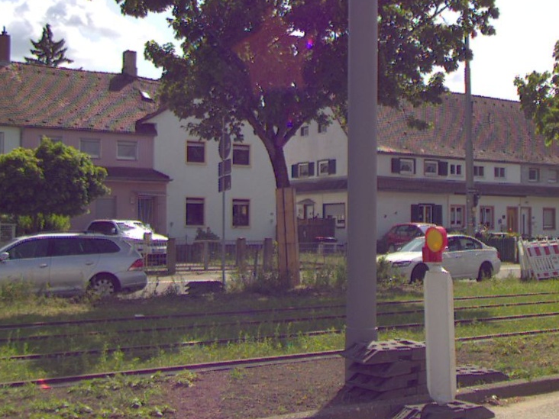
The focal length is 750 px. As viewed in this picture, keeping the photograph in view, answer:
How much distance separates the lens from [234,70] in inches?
615

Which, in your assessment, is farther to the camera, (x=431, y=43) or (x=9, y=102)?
(x=9, y=102)

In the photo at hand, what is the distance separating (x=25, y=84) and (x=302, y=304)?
24916 mm

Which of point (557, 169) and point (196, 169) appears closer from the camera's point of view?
point (196, 169)

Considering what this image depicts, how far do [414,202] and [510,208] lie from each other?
851cm

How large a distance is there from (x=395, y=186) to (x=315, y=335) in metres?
33.7

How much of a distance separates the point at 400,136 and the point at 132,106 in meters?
16.5

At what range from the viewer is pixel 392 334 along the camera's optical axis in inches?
400

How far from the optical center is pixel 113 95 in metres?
36.6

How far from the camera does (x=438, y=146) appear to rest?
45070 mm

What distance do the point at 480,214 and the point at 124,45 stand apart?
23684 millimetres

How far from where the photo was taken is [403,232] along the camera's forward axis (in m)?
36.7

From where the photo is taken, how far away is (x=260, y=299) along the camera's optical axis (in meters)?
14.4

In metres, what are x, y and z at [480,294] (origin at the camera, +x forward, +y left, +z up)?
(16.04, -4.25, -1.75)

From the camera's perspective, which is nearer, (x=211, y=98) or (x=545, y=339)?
(x=545, y=339)

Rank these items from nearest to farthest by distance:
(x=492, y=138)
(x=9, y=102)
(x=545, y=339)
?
(x=545, y=339)
(x=9, y=102)
(x=492, y=138)

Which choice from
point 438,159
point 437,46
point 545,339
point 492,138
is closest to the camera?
point 545,339

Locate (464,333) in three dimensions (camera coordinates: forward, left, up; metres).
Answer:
(10.31, -2.51, -1.62)

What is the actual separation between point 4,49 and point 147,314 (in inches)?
1085

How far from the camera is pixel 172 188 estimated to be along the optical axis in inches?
1402

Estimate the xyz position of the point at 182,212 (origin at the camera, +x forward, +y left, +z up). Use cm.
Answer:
(3584, 467, -13)

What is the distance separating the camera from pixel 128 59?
39071mm

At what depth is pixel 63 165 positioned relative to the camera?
76.4 feet
